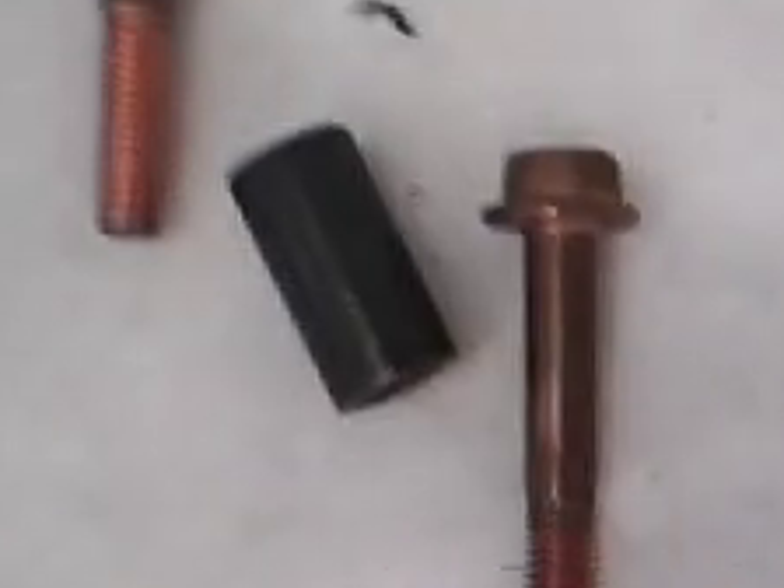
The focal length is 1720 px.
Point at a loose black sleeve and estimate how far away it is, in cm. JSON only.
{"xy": [344, 264], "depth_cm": 21.0}
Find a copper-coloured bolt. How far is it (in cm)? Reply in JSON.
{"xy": [561, 362], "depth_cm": 21.0}
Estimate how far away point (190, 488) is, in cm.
22.0
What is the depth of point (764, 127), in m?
0.224
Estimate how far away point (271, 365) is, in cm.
22.1
